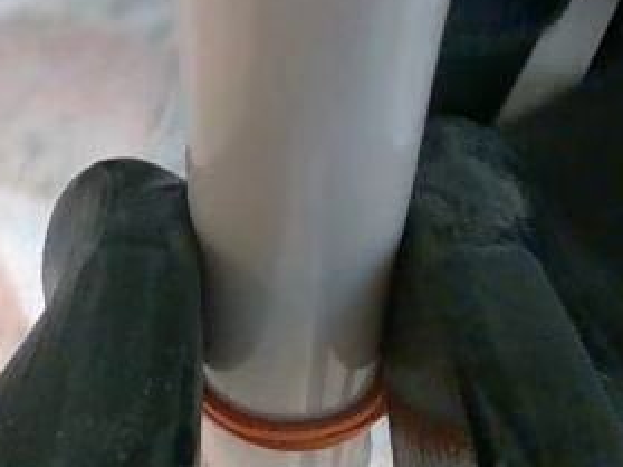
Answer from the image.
> Between point x=362, y=52 and point x=18, y=157, which is further from where the shot was taken?
Point x=18, y=157
> Is the camera more than 40 centimetres away from point x=10, y=235?
Yes
> Based on this photo, what's the distance between point x=18, y=157 and point x=255, y=217?
107.4 centimetres
> Quick one: point x=298, y=410 or point x=367, y=144, which is farther out from the camera?
Point x=298, y=410
> I'd like the distance from the camera to point x=255, y=217.
7.9 centimetres
> From where this photo was taken, how far away is point x=257, y=137?
7.3 centimetres
> how far apart point x=298, y=410 and point x=10, y=235
98.7 centimetres
